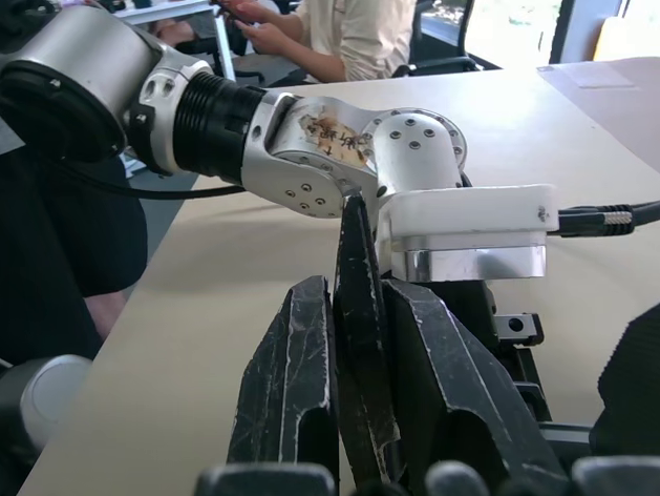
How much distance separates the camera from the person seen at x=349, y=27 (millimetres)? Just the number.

1100

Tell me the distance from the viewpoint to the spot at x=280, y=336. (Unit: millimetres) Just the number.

70

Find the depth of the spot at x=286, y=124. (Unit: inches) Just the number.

8.6

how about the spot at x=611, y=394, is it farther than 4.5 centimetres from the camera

yes

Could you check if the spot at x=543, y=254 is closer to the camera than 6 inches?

yes

